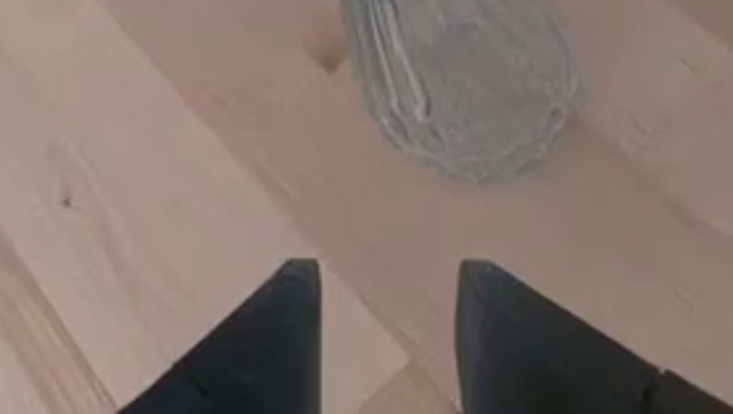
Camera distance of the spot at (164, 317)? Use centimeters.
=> 31.2 centimeters.
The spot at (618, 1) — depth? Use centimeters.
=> 28.7 centimeters.
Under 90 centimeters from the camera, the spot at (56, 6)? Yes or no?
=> Yes.
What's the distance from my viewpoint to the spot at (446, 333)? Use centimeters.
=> 27.8 centimeters.
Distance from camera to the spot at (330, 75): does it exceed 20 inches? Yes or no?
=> No.
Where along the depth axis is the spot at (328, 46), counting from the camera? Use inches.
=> 12.5 inches.
